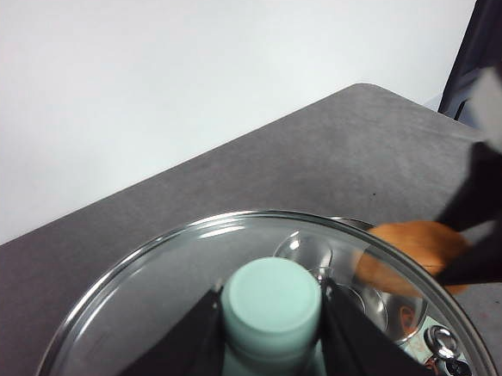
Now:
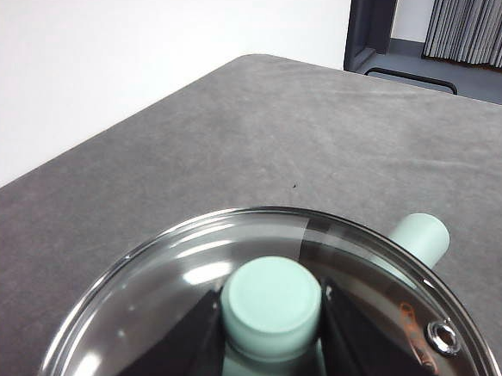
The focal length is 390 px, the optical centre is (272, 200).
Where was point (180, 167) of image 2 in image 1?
[302, 165]
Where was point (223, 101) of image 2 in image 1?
[336, 120]
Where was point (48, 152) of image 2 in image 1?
[223, 139]
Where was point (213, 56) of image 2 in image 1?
[335, 83]
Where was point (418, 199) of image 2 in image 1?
hidden
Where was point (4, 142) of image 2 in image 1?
[205, 130]
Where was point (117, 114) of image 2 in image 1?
[265, 119]
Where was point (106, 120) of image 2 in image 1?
[258, 123]
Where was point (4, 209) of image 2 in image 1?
[200, 170]
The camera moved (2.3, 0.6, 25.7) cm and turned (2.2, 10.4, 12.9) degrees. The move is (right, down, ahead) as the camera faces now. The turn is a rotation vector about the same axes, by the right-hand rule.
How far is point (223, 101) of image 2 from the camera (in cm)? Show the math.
In image 1: (336, 120)
Lens distortion: small
Corrected for the turn = (336, 120) rotated by (-2.2, -10.4, -12.9) degrees = (248, 132)
Disparity in y = 132 - 101 = 31 px
Pixels from centre = 132 - 200 = -68 px
Depth = (focal length × move down - pixels from centre × move ahead) / disparity = (390 × 0.6 - (-68) × 25.7) / 31 = (234 - (-1747.6)) / 31 = 1981.6 / 31 = 63.9 cm
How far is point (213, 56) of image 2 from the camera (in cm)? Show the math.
In image 1: (335, 83)
Lens distortion: small
Corrected for the turn = (335, 83) rotated by (-2.2, -10.4, -12.9) degrees = (238, 97)
Disparity in y = 97 - 56 = 41 px
Pixels from centre = 97 - 200 = -103 px
Depth = (focal length × move down - pixels from centre × move ahead) / disparity = (390 × 0.6 - (-103) × 25.7) / 41 = (234 - (-2647.1)) / 41 = 2881.1 / 41 = 70.3 cm
